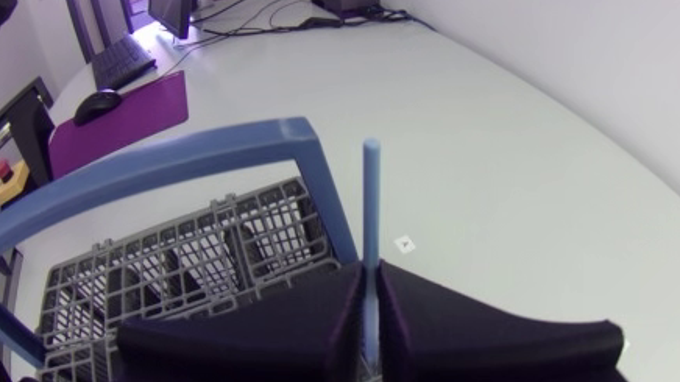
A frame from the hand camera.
- distance camera to the spot at (470, 125): 0.463 m.
- the spot at (548, 78) depth: 0.505 m.
- Distance (the spot at (387, 22), the spot at (526, 139)): 0.522 m.
- measured distance the spot at (233, 58) to the spot at (548, 78): 0.635 m.
- measured distance the spot at (368, 105) to the spot at (568, 77): 0.332 m.
- distance from camera to the spot at (387, 22): 0.796 m.
- farther from camera (the spot at (233, 58) vs the spot at (368, 105)): The spot at (233, 58).
- the spot at (568, 77) camera distance: 0.465 m.
